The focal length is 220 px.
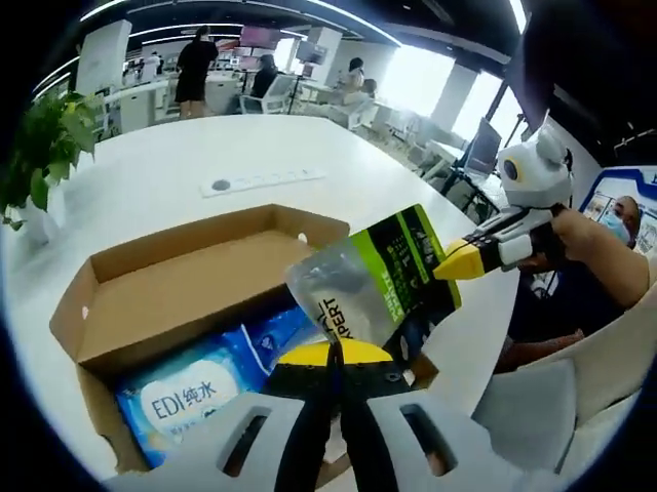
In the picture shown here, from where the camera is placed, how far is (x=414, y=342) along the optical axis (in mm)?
173

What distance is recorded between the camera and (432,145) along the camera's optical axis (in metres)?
2.056

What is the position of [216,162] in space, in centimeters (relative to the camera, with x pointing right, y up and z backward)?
(-29.6, 20.1, -44.6)

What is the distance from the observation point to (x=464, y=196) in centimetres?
213.9

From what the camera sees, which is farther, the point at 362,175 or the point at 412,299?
the point at 362,175

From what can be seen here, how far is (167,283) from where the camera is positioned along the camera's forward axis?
6.93 inches

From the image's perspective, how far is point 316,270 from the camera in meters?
0.122

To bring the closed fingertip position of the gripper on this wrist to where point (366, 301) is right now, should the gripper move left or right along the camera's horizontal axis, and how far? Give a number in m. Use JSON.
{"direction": "right", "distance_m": 0.023}

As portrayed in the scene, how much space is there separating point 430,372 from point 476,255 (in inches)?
4.53

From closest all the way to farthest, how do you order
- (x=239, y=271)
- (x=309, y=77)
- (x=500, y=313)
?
(x=239, y=271), (x=500, y=313), (x=309, y=77)

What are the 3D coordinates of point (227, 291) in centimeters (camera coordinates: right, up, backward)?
(-9.5, -4.1, -16.9)

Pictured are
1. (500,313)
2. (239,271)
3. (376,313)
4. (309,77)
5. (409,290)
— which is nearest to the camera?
(376,313)

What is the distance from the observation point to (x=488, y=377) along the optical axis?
24.9cm

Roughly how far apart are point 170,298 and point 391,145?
4.623 meters

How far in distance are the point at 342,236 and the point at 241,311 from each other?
126 mm

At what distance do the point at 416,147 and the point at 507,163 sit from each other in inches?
103.03

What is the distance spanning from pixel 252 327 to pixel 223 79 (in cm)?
315.4

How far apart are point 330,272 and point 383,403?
84 millimetres

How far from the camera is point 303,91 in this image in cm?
368.9

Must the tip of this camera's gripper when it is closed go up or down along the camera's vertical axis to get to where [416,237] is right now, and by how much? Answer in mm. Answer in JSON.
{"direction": "up", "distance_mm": 57}

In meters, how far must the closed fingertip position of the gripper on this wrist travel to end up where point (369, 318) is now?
0.029

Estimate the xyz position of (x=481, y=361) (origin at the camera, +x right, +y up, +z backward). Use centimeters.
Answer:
(25.3, -20.4, -27.3)

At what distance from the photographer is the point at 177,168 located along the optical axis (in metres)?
0.389

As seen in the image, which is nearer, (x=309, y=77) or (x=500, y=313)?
(x=500, y=313)

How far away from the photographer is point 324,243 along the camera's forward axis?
24.7 centimetres

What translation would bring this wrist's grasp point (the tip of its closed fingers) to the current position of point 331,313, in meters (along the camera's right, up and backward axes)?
(-0.001, 0.011, 0.005)

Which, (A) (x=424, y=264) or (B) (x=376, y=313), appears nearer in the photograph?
(B) (x=376, y=313)
